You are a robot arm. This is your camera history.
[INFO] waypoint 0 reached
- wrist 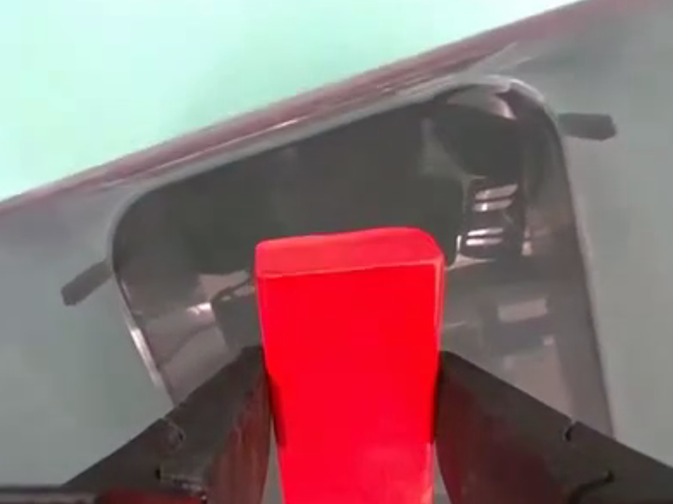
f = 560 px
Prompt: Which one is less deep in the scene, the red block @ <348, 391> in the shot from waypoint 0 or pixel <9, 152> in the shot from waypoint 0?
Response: the red block @ <348, 391> in the shot from waypoint 0

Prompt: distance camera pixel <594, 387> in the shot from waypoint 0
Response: 16.8 cm

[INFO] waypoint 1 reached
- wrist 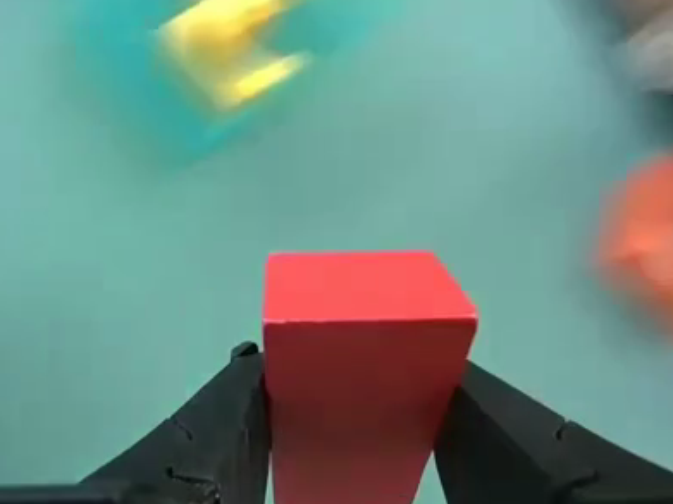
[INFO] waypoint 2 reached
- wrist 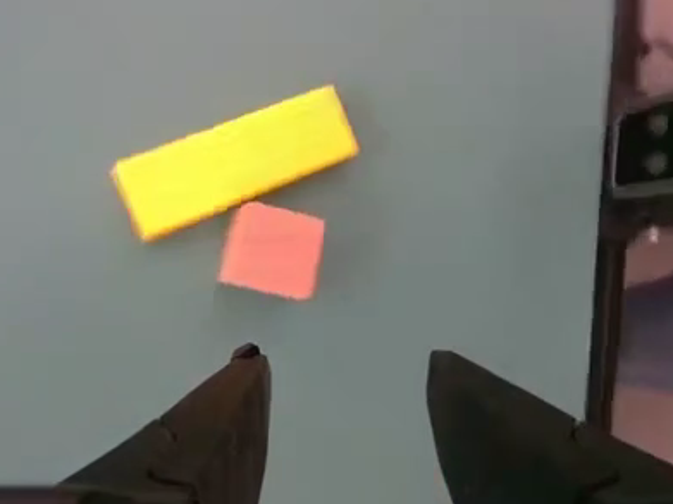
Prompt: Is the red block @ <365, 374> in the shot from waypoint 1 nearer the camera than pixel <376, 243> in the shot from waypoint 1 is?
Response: yes

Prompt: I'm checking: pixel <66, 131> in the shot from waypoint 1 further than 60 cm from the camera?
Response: no

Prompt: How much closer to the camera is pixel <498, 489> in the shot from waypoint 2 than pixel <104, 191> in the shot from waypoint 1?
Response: 23.1 cm

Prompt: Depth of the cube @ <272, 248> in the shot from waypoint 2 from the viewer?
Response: 20.0 cm

